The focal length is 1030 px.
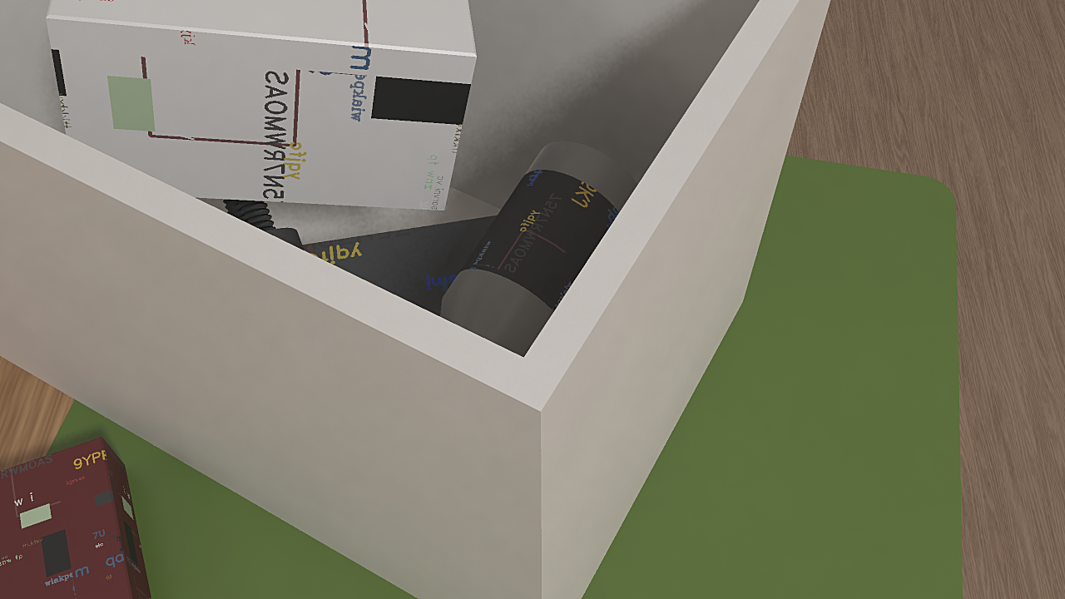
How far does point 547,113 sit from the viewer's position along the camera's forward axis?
454 millimetres

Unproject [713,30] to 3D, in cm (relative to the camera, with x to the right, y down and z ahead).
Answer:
(6.5, -9.7, 37.0)

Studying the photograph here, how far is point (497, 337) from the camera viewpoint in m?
0.35

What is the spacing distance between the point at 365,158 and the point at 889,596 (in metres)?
0.27

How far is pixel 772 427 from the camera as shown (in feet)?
1.52

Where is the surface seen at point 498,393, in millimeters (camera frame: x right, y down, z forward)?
(-7, 21, 227)

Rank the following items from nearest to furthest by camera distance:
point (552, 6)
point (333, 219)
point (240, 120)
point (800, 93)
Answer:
1. point (240, 120)
2. point (800, 93)
3. point (552, 6)
4. point (333, 219)

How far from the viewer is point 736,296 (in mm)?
468

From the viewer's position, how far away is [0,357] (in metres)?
0.49

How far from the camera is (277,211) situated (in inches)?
20.91

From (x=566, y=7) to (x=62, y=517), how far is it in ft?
0.93

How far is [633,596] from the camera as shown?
421 millimetres

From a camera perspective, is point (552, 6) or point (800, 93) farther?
point (552, 6)

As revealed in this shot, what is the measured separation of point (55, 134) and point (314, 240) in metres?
0.25

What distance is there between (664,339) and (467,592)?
0.399 feet

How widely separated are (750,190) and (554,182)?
0.07 m

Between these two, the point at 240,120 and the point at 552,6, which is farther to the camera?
the point at 552,6

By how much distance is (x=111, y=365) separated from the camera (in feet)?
1.28

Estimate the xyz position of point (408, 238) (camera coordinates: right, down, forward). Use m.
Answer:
(-0.051, -0.025, 0.428)

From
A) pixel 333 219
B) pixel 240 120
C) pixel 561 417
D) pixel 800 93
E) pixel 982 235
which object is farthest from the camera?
pixel 982 235

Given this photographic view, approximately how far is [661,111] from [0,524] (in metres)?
0.31

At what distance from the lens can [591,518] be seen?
1.164 feet
